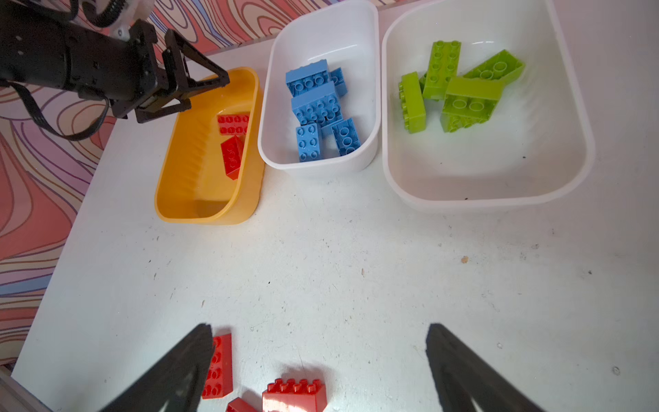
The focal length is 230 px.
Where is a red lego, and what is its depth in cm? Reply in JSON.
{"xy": [287, 397], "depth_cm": 24.1}
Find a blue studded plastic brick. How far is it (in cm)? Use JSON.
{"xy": [310, 76], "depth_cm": 32.9}
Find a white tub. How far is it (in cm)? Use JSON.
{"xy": [516, 160], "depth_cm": 25.5}
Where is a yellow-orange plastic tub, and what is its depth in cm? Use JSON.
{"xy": [200, 196], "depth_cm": 41.5}
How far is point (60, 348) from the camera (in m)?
0.43
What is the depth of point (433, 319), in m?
0.24
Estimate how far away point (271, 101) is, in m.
0.34
